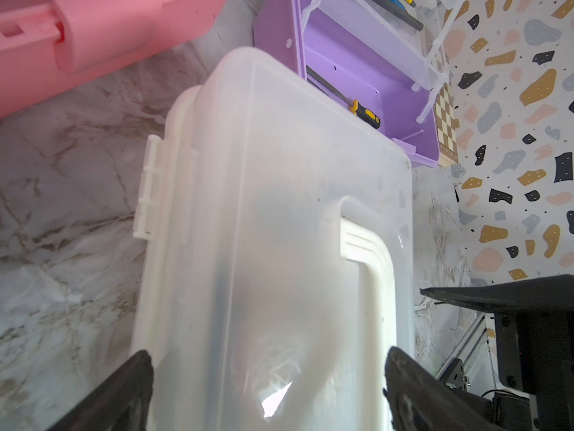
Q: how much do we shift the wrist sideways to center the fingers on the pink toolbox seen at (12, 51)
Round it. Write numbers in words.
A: left ten centimetres
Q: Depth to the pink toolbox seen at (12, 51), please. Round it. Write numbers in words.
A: ten centimetres
